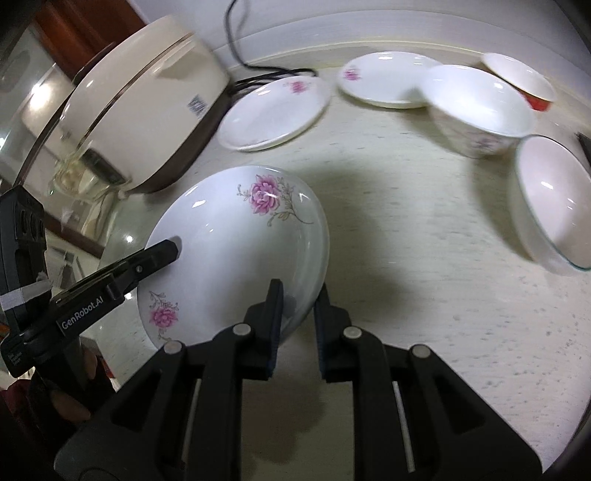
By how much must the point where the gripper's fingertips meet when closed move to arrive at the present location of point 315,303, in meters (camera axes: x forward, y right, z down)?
(-0.029, 0.007, -0.005)

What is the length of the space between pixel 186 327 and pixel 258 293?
56mm

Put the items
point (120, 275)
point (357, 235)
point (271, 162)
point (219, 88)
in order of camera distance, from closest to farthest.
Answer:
point (120, 275)
point (357, 235)
point (271, 162)
point (219, 88)

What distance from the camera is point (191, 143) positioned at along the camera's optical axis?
259 mm

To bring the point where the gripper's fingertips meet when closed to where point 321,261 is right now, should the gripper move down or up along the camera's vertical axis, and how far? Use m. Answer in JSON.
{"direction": "up", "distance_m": 0.023}

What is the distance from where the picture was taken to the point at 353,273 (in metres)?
0.155

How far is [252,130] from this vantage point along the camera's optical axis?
0.879ft

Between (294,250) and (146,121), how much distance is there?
0.759 ft

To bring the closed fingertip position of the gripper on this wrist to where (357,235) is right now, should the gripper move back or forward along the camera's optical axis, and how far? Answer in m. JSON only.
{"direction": "forward", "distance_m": 0.037}

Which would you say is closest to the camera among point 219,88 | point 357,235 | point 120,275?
point 120,275

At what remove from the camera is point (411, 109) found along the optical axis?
19.7cm

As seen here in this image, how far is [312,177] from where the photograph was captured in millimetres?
202

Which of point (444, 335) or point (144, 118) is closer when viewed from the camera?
point (444, 335)

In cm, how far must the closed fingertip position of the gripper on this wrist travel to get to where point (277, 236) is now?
4.1

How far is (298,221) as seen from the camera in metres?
0.134

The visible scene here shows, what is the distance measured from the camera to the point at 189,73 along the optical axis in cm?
21.7

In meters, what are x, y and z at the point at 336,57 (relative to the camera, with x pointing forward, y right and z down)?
(0.269, 0.059, -0.271)

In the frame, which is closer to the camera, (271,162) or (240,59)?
(271,162)

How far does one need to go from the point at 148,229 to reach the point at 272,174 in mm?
232

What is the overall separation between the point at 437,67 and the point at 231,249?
24.5 centimetres

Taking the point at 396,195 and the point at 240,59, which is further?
the point at 240,59

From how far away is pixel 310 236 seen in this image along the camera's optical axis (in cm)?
12.5

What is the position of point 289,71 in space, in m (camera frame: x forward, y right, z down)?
(0.307, -0.016, -0.268)

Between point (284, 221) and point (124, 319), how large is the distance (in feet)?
0.869

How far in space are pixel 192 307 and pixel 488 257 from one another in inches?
8.51

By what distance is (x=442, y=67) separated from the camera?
0.138 m

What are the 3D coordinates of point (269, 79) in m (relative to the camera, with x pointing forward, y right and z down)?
(0.314, -0.048, -0.259)
